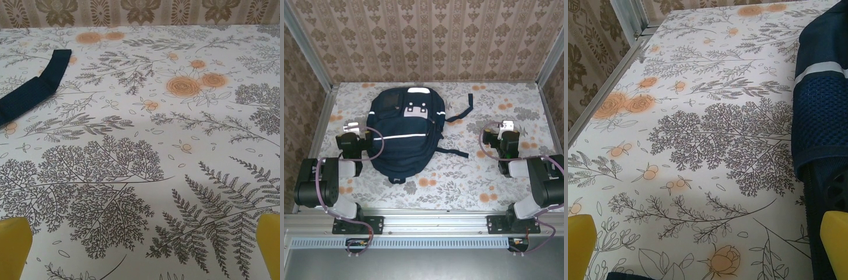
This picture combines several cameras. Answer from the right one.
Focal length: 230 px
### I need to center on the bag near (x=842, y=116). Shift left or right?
right

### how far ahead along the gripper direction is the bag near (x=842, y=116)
6.1 cm

